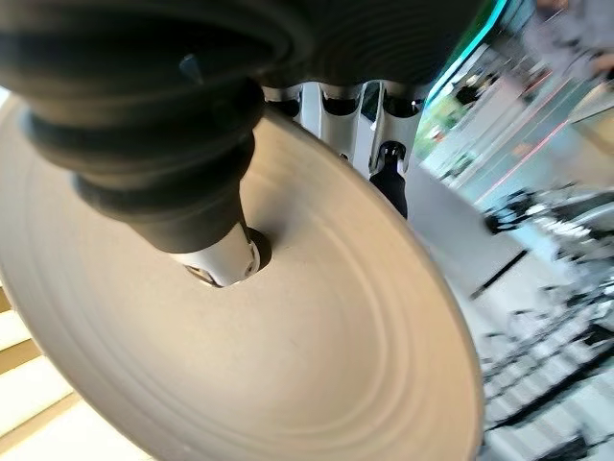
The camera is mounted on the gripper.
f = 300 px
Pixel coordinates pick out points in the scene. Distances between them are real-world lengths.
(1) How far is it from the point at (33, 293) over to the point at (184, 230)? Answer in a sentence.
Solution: distance from the point at (33, 293) to the point at (184, 230) is roughly 13 cm
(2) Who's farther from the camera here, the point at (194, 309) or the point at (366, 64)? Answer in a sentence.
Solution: Between the point at (366, 64) and the point at (194, 309), the one that lies farther from the camera is the point at (194, 309).
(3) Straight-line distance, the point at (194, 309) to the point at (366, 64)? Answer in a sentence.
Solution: The distance separating the point at (194, 309) and the point at (366, 64) is roughly 13 cm.
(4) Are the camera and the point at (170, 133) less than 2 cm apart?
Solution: no
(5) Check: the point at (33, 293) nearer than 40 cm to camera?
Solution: yes
